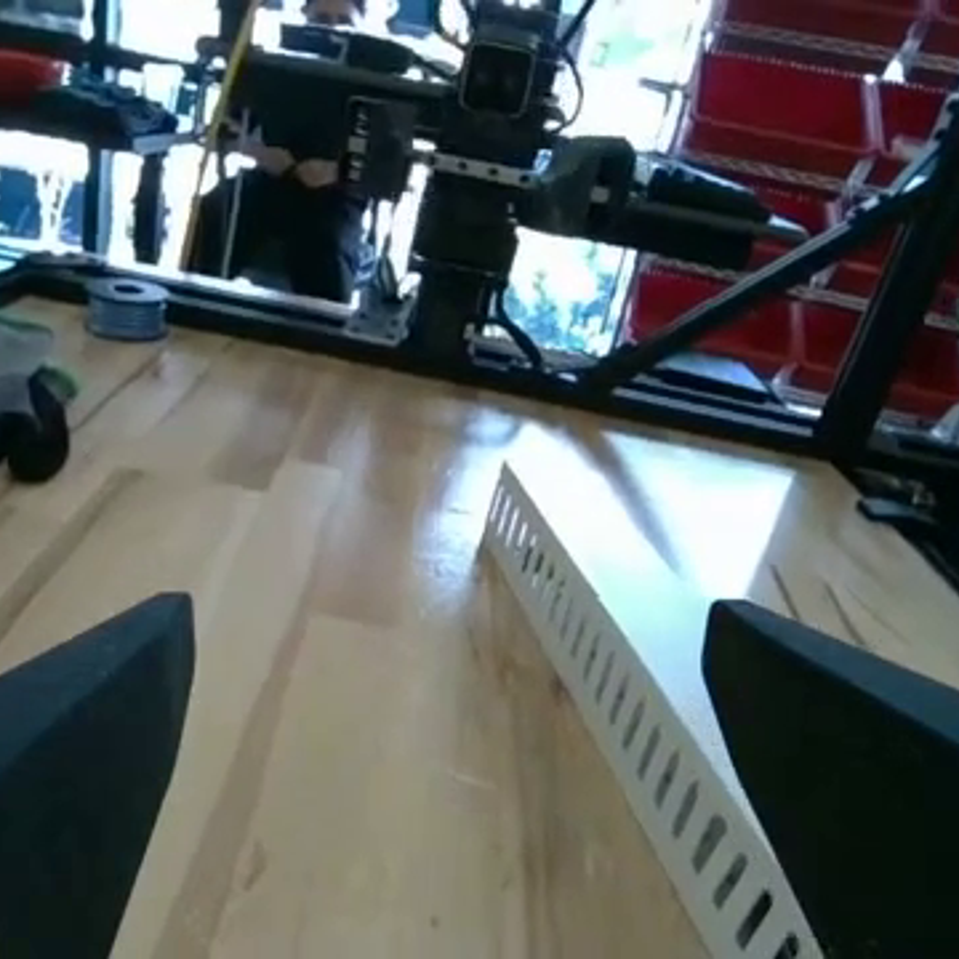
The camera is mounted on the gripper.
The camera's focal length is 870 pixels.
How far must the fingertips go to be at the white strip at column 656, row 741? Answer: 24.4 centimetres
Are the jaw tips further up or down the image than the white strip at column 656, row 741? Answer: up
